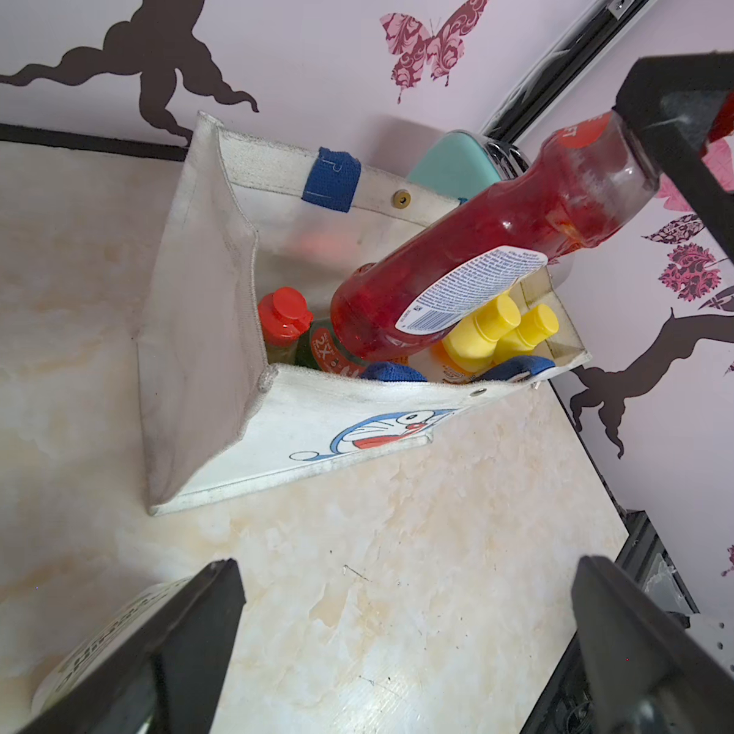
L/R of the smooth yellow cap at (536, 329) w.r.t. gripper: right
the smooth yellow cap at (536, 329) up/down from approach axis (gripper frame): 5.5 cm down
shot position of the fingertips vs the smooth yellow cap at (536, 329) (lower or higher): lower
